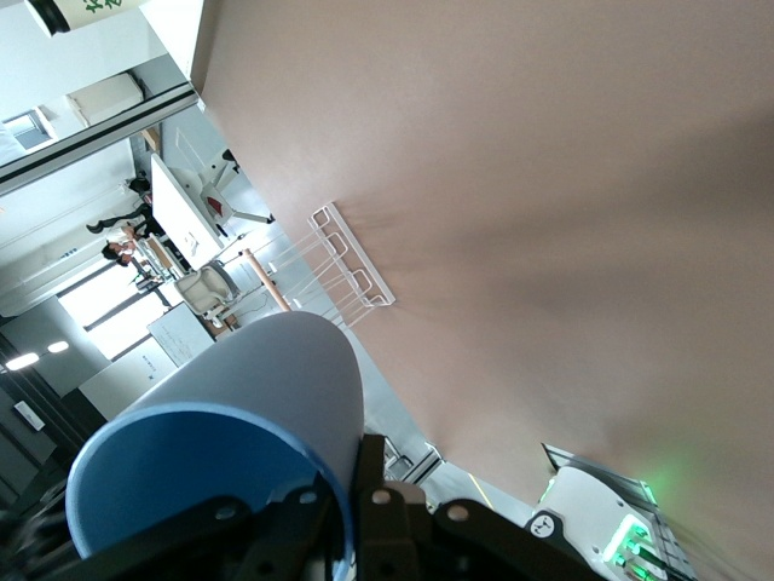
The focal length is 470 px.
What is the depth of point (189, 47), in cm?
97.8
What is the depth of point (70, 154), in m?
1.092
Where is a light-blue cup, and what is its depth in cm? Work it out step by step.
Position in the image: (261, 414)
Edge pixels: (104, 427), (357, 448)
Span in the image = √((357 - 104)² + (448 - 427)²) = 254 px
Real span ≈ 6.8 cm
Distance from the camera = focal length × real span / span in the image = 470 × 6.8 / 254 = 12.6 cm
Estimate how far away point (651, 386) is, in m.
0.538
